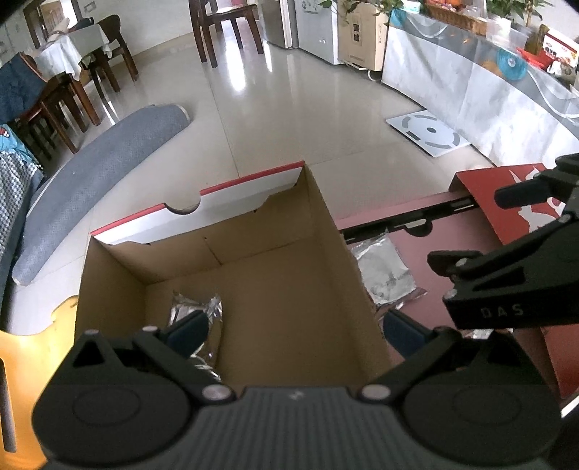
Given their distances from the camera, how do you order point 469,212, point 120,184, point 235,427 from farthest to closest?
point 120,184
point 469,212
point 235,427

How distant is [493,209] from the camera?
27.4cm

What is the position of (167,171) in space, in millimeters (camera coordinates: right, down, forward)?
(-457, -279, 866)

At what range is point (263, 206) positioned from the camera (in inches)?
10.17

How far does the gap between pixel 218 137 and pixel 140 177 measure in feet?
1.111

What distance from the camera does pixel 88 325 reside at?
0.186 m

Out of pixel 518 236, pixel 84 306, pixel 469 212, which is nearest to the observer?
pixel 84 306

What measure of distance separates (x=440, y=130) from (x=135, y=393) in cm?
109.7

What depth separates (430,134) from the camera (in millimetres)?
828

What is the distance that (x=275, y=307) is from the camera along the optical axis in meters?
0.281

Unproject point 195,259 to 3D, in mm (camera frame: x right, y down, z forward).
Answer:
(-115, 12, 297)

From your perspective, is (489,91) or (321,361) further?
(489,91)

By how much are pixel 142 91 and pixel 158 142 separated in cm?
110.3

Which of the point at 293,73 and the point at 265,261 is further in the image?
the point at 293,73

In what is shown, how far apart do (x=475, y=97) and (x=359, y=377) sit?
0.957m

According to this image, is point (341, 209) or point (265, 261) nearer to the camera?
point (265, 261)

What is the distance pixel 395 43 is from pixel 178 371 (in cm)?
132.3

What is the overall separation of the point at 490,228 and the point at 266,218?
0.990 feet

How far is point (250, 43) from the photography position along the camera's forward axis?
177.7 cm

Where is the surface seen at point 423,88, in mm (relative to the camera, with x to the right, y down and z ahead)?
(533, -668, 880)

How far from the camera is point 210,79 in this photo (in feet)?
4.480

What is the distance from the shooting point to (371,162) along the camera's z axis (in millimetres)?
779

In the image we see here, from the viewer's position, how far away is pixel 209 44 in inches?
54.64
